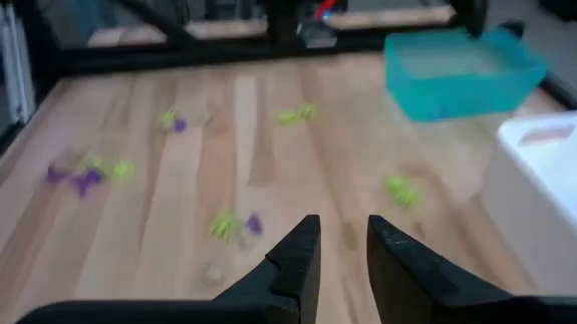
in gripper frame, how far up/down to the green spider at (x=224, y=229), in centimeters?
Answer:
9.8 centimetres down.
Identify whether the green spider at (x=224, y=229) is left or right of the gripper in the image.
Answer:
Left.
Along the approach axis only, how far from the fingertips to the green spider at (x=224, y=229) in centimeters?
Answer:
Around 17.7 centimetres.
